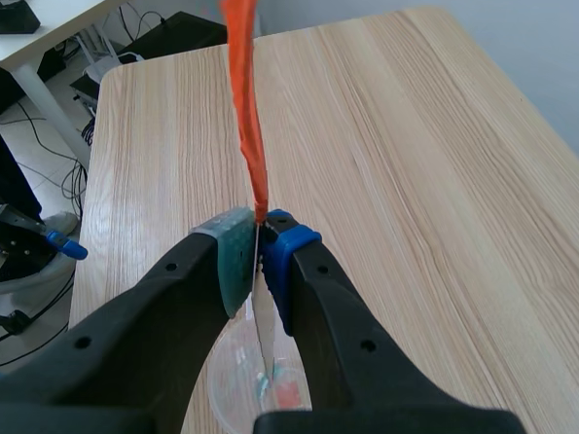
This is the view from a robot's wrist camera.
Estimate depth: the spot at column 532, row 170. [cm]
About 44.0cm.
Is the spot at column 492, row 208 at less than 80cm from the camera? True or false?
True.
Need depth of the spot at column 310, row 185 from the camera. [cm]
About 46.3cm.
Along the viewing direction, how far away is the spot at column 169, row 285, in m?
About 0.081m.
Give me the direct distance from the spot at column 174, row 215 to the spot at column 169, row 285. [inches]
About 15.5in.
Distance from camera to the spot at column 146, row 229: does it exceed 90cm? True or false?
False.
